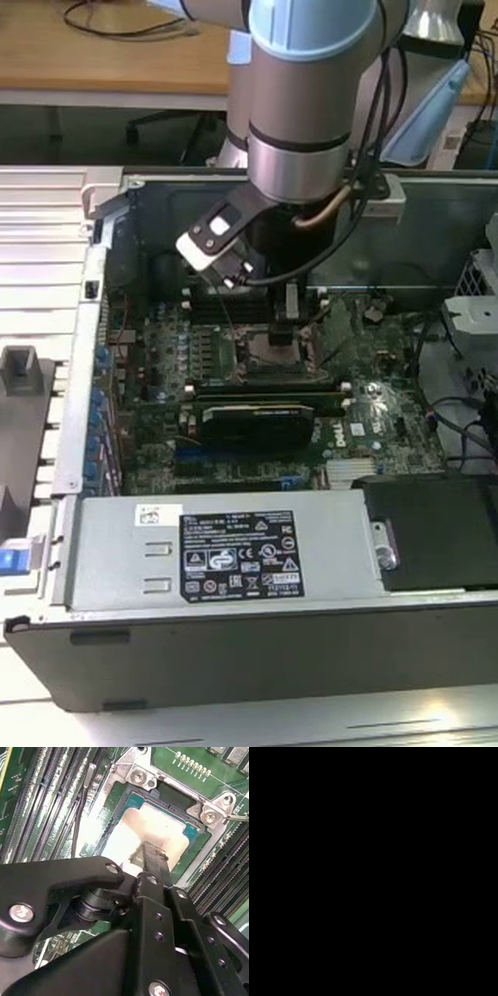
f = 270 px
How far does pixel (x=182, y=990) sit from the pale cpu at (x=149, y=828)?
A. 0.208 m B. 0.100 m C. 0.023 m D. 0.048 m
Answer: B.
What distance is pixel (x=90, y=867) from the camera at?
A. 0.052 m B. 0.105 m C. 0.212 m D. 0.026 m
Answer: B.
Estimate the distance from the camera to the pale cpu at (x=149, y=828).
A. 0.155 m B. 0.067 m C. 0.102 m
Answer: A.
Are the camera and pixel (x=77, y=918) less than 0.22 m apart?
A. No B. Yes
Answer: B.
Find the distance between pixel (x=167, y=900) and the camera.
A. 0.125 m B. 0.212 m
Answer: A.
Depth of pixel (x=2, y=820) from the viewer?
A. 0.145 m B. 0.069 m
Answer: A.
